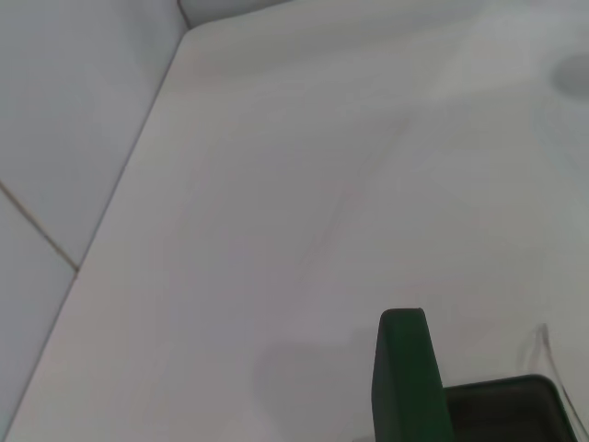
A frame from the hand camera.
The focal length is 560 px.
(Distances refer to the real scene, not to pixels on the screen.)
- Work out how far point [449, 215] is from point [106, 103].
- approx. 31.5 centimetres
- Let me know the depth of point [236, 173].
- approx. 47.3 centimetres
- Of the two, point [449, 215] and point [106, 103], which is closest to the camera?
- point [449, 215]
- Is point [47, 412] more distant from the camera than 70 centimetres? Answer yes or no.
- no
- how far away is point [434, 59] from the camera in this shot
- approx. 50.1 centimetres
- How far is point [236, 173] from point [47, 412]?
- approx. 22.6 centimetres
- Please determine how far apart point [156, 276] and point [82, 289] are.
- approx. 6.1 centimetres
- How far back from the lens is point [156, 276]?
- approx. 41.5 centimetres
